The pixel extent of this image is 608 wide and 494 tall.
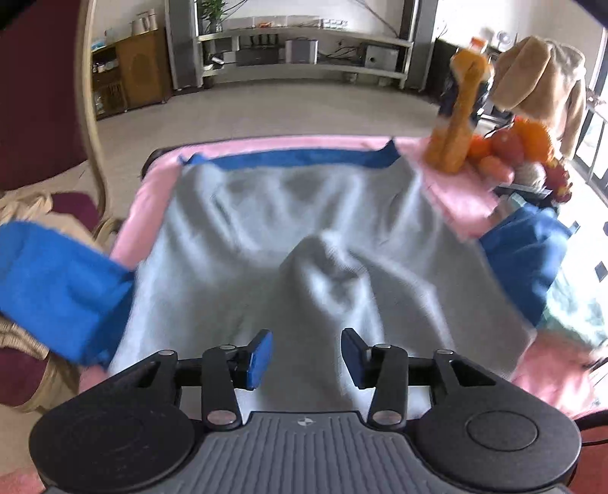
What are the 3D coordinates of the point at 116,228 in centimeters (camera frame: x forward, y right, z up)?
(38.9, -31.7, 6.8)

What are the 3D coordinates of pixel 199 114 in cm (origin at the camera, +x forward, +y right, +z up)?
(151.0, -68.5, 98.3)

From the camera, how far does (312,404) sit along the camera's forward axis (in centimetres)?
22.7

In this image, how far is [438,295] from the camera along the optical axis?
31.9 cm

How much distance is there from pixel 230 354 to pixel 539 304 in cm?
35.8

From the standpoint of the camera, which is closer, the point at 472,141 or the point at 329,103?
the point at 472,141

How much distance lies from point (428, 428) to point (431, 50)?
2570 mm

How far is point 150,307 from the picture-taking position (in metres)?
0.273

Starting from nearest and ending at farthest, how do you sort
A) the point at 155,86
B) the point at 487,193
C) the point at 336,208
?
the point at 336,208, the point at 487,193, the point at 155,86

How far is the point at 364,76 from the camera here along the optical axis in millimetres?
1928

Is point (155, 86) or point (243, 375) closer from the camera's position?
point (243, 375)

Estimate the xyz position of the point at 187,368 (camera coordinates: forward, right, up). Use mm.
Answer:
(86, -41, -33)

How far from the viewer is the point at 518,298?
284mm

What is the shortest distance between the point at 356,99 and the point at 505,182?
1643 mm

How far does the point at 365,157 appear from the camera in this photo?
496 millimetres

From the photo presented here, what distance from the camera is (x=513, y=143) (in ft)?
1.426

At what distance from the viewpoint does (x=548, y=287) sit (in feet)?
0.899

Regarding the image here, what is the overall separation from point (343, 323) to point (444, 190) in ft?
1.190

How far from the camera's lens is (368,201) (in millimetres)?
415

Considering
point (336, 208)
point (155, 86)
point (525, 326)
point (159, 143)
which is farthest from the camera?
point (155, 86)

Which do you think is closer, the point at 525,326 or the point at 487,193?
the point at 525,326

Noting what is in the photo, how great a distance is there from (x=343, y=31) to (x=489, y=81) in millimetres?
1871

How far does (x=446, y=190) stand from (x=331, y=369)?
40.2cm
